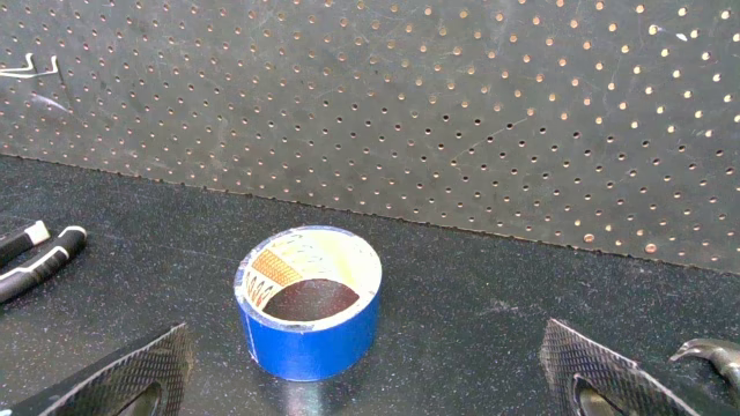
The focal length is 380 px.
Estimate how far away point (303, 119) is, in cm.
33.4
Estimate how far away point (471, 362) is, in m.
0.24
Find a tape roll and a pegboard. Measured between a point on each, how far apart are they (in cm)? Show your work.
Tape roll: at (306, 282), depth ≈ 28.8 cm
Pegboard: at (527, 119), depth ≈ 29.4 cm
Offset in the image plane ≈ 21.2 cm
Depth offset = 29.4 - 28.8 = 0.6 cm
Straight-line distance = √(offset in the image plane² + depth offset²) = √(21.2² + 0.6²) = 21.2 cm
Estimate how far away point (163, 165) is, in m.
0.39
